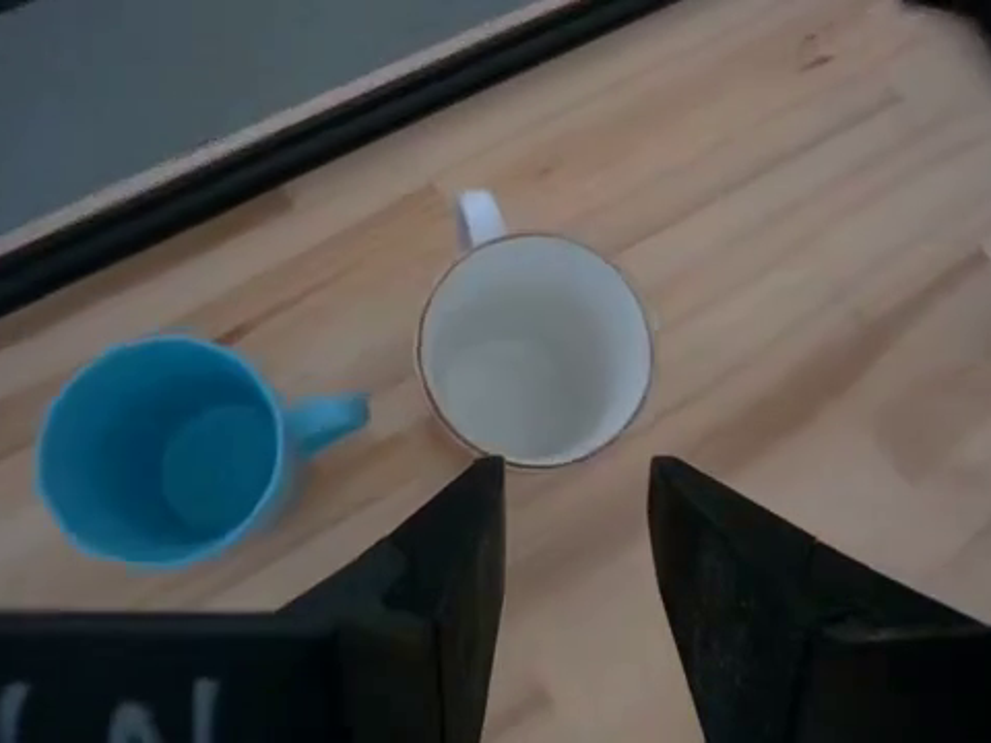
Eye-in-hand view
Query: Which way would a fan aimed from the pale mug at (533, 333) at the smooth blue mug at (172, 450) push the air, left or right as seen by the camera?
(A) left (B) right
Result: (A)
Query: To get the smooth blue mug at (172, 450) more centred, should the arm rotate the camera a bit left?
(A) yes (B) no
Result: (A)
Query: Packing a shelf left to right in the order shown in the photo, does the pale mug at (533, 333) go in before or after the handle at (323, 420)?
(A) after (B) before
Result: (A)
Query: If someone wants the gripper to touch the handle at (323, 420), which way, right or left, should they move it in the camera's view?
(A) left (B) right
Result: (A)
